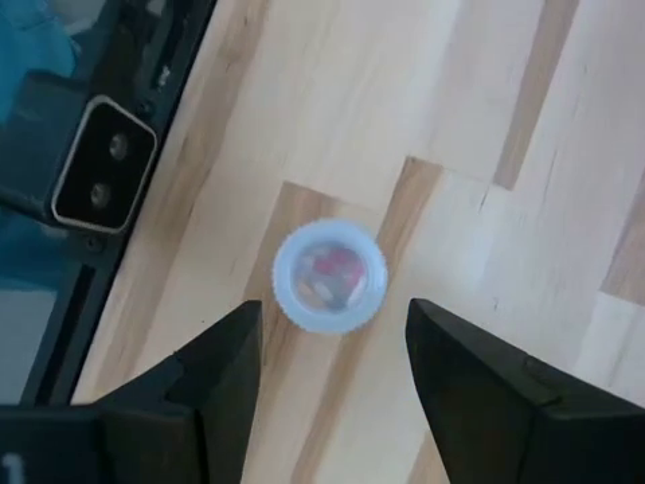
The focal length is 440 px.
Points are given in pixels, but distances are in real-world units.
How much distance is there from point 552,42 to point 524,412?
16.9cm

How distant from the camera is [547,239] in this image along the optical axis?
175 mm

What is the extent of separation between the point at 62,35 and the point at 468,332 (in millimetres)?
602

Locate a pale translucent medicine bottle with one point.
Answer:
(328, 274)

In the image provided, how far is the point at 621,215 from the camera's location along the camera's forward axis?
6.87 inches

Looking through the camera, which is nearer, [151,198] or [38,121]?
[38,121]

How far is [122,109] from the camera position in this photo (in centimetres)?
14.5

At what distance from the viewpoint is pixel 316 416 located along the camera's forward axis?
0.173 meters

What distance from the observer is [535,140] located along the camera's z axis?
0.177 meters

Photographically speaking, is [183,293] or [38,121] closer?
[38,121]

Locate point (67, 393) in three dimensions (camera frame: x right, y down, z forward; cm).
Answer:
(-10.7, 6.4, 17.5)

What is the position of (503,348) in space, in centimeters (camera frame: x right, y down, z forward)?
(3.2, 1.9, 8.0)

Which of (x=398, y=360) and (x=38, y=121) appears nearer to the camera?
(x=38, y=121)

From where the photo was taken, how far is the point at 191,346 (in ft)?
0.246

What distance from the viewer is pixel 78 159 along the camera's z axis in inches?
5.19

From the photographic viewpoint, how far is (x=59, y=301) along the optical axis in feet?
0.583

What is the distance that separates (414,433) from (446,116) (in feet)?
0.414

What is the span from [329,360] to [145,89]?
13.7cm
